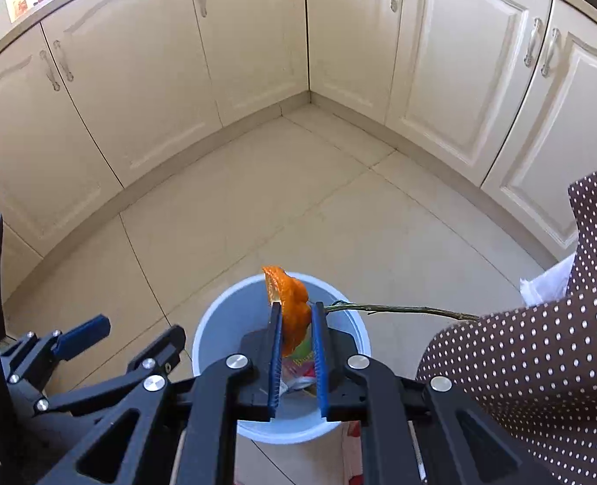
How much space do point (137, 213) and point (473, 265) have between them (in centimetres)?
111.1

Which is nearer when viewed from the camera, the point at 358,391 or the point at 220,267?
the point at 358,391

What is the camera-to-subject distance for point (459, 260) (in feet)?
2.222

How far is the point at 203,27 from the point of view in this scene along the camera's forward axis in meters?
0.588

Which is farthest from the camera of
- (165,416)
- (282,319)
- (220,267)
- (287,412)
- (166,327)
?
(220,267)

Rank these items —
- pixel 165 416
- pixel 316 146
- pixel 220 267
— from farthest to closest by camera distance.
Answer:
pixel 316 146, pixel 220 267, pixel 165 416

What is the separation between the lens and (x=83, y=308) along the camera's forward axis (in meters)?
0.643

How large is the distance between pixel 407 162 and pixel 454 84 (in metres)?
0.368

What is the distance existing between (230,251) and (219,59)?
0.633 m

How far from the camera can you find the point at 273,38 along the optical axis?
30.44 inches

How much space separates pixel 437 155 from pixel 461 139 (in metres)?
0.118

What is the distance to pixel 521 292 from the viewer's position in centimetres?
32.3

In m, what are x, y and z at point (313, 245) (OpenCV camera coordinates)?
(0.041, 0.007, 0.731)

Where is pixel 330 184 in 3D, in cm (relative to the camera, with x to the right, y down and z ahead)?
(10.2, -18.7, 85.1)

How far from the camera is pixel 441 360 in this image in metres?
0.255

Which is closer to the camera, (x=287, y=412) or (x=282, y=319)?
(x=282, y=319)

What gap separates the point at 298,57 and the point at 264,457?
4.275 feet

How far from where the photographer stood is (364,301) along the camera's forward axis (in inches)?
25.04

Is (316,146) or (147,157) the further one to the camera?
(316,146)

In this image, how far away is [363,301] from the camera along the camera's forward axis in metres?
0.636

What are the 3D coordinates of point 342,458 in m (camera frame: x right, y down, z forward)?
(0.093, 0.459, 0.430)

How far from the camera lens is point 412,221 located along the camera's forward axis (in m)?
0.758

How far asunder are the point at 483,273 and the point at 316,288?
1.896ft
